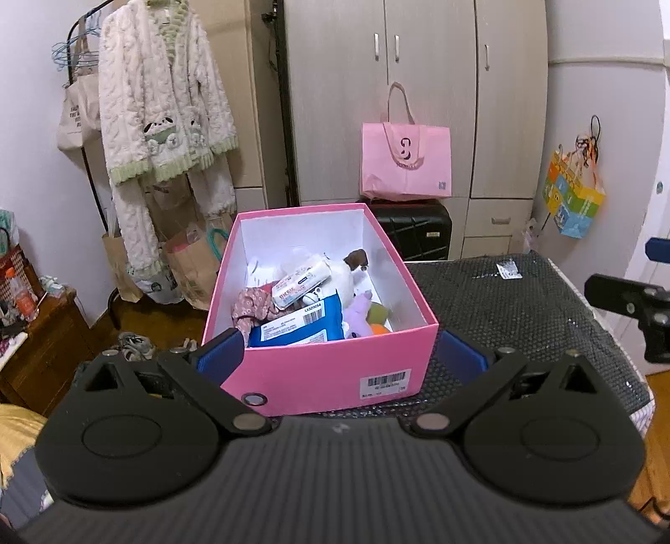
Between point (376,156) and point (265,260), the one closer to the camera is point (265,260).
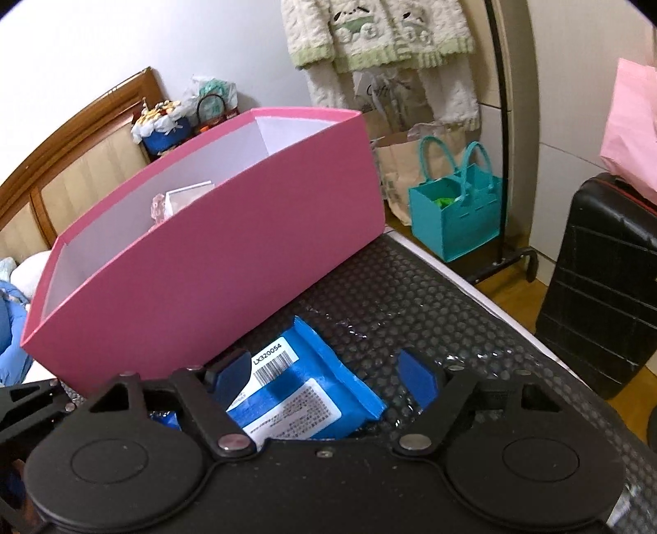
Between point (568,260) and point (291,142), the one closer to the camera is point (291,142).
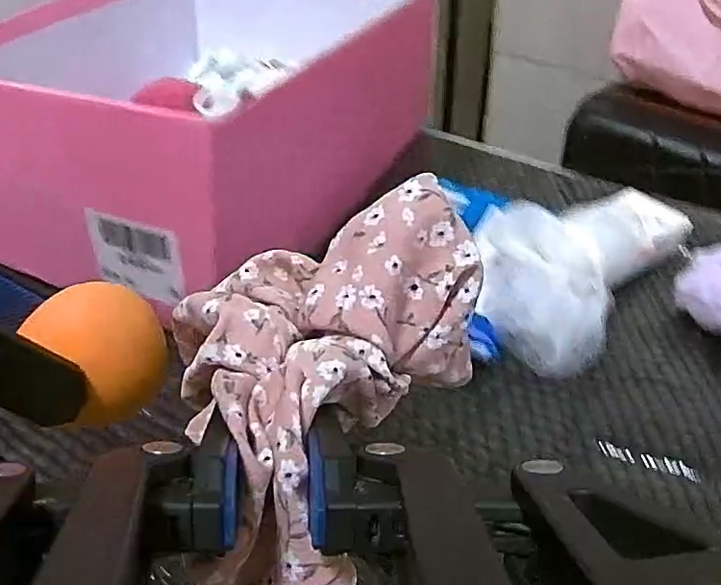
Between point (685,255) and point (210,210), the one closer to the camera is point (210,210).
